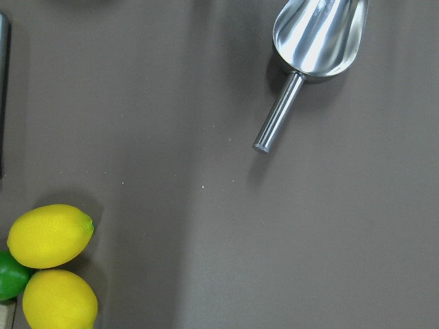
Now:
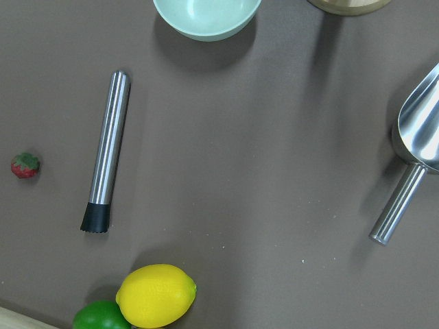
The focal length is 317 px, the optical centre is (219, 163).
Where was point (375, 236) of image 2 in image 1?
[257, 145]
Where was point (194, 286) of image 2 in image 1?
[90, 221]
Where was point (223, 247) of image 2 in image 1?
[122, 183]
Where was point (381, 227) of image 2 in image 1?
[262, 135]
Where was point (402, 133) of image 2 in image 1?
[278, 46]
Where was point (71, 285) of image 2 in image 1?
out of view
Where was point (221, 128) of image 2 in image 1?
[110, 63]
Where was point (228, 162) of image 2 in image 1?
[119, 97]
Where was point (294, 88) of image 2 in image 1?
[180, 16]
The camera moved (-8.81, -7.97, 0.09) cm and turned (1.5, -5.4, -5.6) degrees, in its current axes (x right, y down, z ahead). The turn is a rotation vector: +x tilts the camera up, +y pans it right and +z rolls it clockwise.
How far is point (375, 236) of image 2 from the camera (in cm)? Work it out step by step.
Same point in image 1: (257, 145)
Lens distortion: small
With the camera's turn undone = (257, 145) rotated by (-1.5, 5.4, 5.6) degrees = (289, 158)
Parallax in x = 289 - 375 = -86 px
Pixels from centre = 289 - 219 = 70 px
Depth = (focal length × move right - pixels from centre × move ahead) / parallax = (317 × (-8.81) - 70 × 0.09) / (-86) = (-2792.77 - 6.3) / (-86) = -2799.07 / (-86) = 32.5 cm
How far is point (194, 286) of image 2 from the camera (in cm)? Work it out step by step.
Same point in image 1: (90, 221)
Lens distortion: small
With the camera's turn undone = (90, 221) rotated by (-1.5, 5.4, 5.6) degrees = (118, 216)
Parallax in x = 118 - 194 = -76 px
Pixels from centre = 118 - 219 = -101 px
Depth = (focal length × move right - pixels from centre × move ahead) / parallax = (317 × (-8.81) - (-101) × 0.09) / (-76) = (-2792.77 - (-9.09)) / (-76) = -2783.68 / (-76) = 36.6 cm
